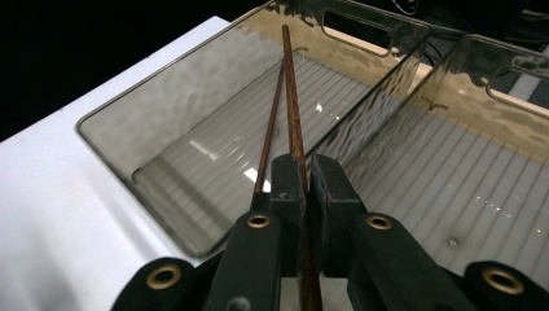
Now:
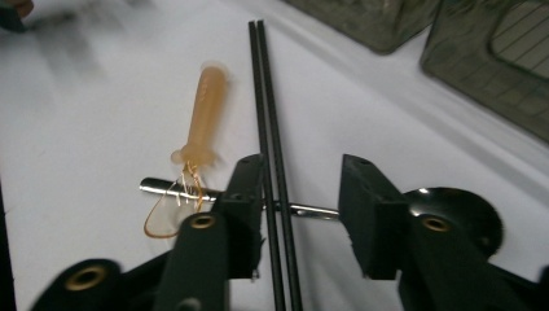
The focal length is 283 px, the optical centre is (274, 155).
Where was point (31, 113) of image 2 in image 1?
out of view
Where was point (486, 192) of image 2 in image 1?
out of view
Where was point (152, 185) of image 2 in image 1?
out of view
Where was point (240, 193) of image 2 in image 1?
on the gripper
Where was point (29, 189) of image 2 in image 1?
out of view
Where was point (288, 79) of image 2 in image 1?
out of view
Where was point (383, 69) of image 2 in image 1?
out of view
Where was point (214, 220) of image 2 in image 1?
on the gripper
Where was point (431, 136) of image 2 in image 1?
out of view
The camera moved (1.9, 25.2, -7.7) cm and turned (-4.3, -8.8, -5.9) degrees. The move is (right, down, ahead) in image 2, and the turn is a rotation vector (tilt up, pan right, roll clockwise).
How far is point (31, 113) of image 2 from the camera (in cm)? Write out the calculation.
Match in image 1: out of view, so can't triangulate
Depth: about 23.8 cm
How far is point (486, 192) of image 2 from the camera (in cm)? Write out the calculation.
Match in image 1: out of view, so can't triangulate
Depth: about 13.9 cm
